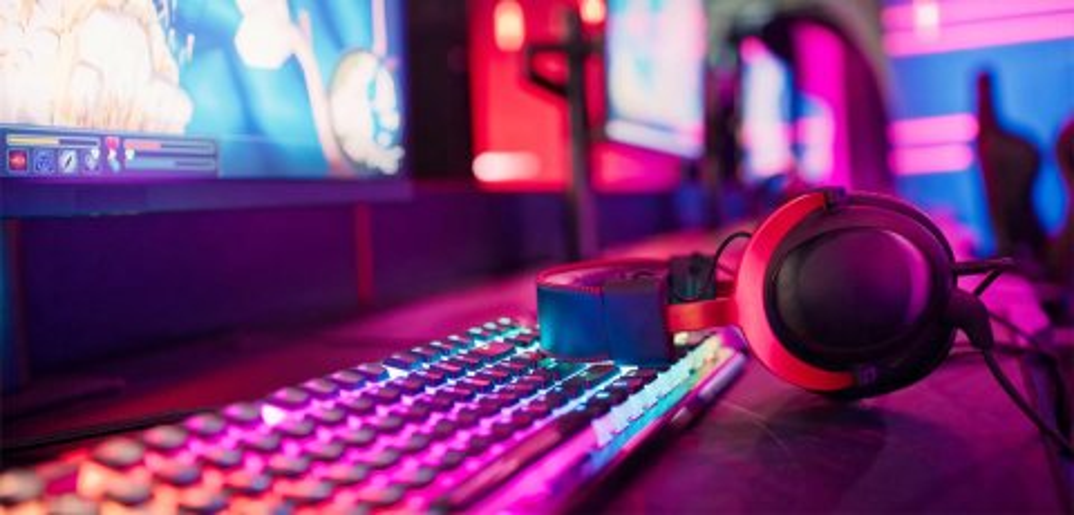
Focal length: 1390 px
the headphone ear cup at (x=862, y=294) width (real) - 9.7 centimeters
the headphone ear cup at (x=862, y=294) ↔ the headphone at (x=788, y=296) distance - 3.6 centimeters
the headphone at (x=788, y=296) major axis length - 23.0 centimeters
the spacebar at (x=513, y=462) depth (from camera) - 58.5 centimeters
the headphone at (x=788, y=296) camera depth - 69.7 centimeters
